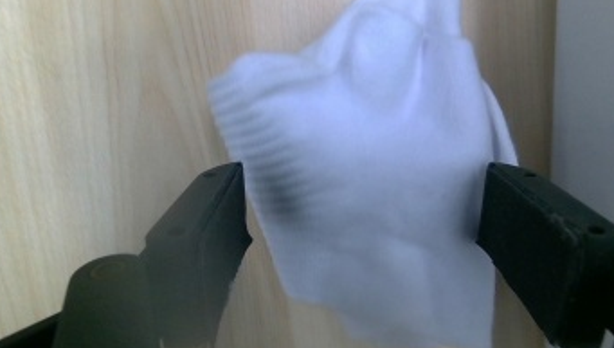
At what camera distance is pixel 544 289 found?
0.238ft

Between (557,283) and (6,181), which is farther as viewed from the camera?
(6,181)

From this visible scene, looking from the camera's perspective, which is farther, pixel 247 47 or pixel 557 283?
pixel 247 47

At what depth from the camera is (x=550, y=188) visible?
8.0 cm

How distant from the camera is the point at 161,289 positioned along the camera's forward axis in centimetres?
6.5

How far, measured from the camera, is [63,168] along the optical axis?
13.8cm

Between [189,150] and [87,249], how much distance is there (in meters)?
0.051

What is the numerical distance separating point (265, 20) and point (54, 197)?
0.310 ft

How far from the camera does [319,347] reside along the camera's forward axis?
15.3 centimetres

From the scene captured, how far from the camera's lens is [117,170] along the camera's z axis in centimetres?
13.9

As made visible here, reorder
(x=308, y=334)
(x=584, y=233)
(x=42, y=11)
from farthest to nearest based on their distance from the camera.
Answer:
(x=308, y=334)
(x=42, y=11)
(x=584, y=233)

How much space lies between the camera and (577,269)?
0.064m

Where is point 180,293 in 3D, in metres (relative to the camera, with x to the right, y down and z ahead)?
(-0.020, 0.019, 0.065)

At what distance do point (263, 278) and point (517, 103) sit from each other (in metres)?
0.116

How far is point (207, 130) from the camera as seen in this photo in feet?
0.452

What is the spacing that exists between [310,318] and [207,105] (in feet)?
0.288

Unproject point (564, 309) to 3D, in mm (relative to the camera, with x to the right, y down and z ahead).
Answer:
(46, 24, 67)
